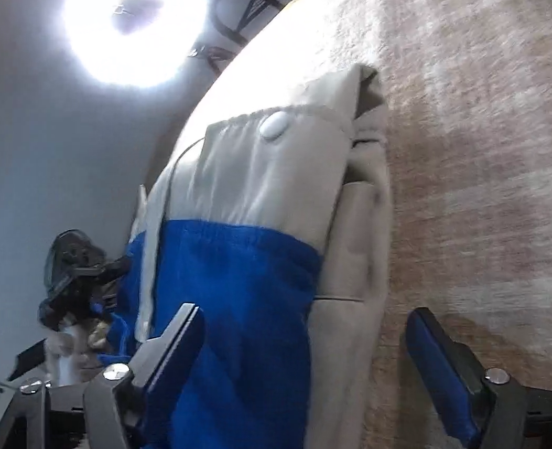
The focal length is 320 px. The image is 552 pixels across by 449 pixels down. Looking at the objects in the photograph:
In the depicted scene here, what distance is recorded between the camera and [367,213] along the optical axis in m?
0.122

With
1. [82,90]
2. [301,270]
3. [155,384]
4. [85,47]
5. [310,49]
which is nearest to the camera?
[155,384]

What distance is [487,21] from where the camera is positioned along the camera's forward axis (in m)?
0.115

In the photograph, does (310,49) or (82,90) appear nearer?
(310,49)

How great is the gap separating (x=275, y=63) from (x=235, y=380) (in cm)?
31.4

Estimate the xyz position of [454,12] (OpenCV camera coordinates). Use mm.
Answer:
(101, -122, 135)

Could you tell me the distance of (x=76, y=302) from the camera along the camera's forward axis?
0.291 metres

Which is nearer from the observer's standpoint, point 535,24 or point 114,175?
point 535,24

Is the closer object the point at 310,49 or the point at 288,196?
the point at 288,196

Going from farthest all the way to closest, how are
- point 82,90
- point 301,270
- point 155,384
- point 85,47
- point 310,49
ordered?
point 82,90
point 85,47
point 310,49
point 301,270
point 155,384

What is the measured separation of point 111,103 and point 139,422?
258.2 cm

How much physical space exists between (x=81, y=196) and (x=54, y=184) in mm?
246

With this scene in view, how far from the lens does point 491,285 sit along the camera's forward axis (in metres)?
0.093

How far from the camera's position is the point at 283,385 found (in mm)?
106

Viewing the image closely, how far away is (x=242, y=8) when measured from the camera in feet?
3.132

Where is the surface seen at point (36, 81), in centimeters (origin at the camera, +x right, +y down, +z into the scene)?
(-182.1, -103.5, 173.9)

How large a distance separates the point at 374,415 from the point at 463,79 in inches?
6.16

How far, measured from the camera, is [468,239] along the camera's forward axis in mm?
105

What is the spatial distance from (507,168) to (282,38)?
319 millimetres

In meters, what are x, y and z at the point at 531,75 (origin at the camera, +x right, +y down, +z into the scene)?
(0.107, -0.063, 0.093)

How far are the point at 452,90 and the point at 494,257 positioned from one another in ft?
0.273

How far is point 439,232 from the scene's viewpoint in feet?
0.383

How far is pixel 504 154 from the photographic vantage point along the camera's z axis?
0.100 metres
